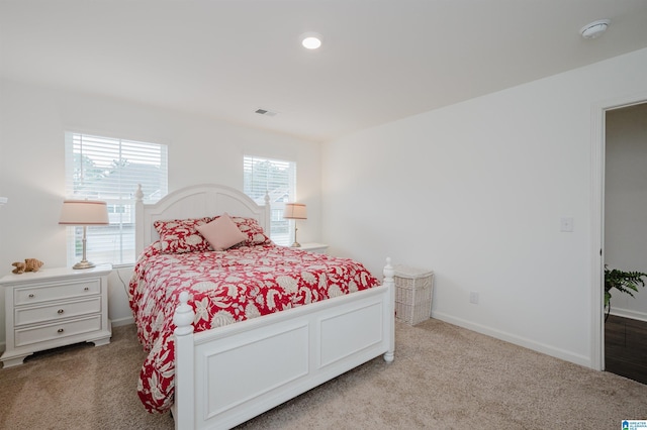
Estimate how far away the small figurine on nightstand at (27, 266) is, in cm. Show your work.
Edge pixels: (13, 267), (43, 263)
Actual size ≈ 25.4 cm
Size in pixels = sqrt((43 - 13)^2 + (267 - 263)^2) = 30 px
Focal length ≈ 300 px
Depth = focal length * actual size / size in pixels = 300 * 25.4 / 30 = 254.0 cm
